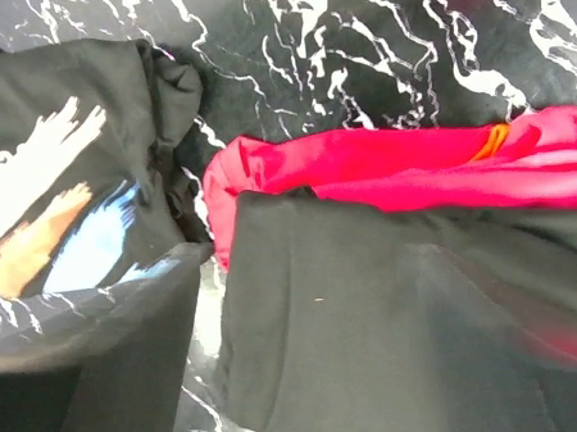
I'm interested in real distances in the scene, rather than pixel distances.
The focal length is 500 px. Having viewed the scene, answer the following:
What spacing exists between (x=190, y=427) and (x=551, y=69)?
43.6 centimetres

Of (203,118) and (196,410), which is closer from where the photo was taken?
(203,118)

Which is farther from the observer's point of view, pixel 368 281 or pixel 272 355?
pixel 272 355

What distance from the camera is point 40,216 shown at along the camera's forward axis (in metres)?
0.422

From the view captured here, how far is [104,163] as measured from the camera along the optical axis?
0.409 meters

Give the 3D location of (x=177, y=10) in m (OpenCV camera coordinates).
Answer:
(-0.088, -0.163, 0.393)

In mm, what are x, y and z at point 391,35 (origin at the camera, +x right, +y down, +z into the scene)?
(74, -129, 349)

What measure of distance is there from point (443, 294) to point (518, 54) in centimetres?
27.8

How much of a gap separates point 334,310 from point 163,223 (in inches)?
6.03

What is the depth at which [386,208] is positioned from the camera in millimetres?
297

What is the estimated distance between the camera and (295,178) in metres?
0.345

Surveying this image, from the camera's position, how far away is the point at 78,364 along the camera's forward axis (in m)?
0.072

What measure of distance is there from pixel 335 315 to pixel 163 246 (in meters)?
0.158

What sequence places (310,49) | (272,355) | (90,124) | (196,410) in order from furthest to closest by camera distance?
(196,410) → (90,124) → (310,49) → (272,355)

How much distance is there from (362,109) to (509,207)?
0.136 metres

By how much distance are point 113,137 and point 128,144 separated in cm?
1.9

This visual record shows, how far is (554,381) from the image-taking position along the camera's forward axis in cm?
6.1

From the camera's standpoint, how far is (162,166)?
399 mm

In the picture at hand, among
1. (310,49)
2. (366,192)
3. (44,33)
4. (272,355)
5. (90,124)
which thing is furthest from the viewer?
(44,33)

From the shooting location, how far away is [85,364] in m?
0.074

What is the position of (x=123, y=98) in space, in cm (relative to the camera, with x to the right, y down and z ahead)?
(-12.4, -8.9, 37.9)

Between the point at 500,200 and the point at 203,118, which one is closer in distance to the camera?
the point at 500,200

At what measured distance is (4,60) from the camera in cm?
40.4
